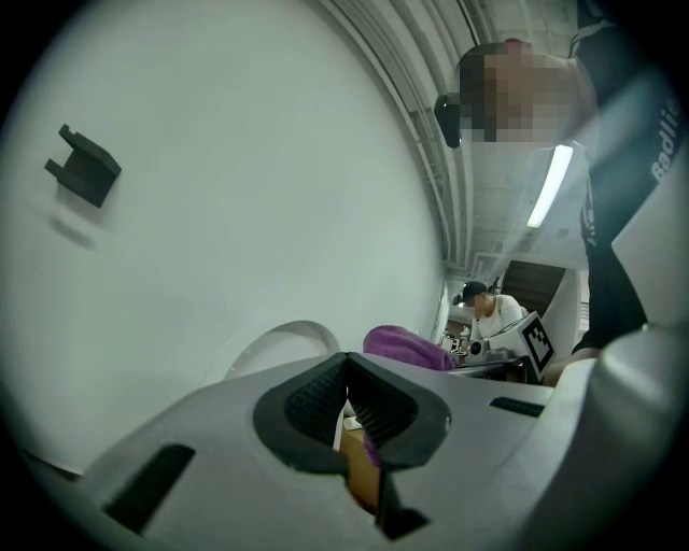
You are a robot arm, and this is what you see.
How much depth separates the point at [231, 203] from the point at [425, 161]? 831 mm
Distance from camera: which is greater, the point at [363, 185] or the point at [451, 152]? the point at [451, 152]
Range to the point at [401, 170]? 1049 mm
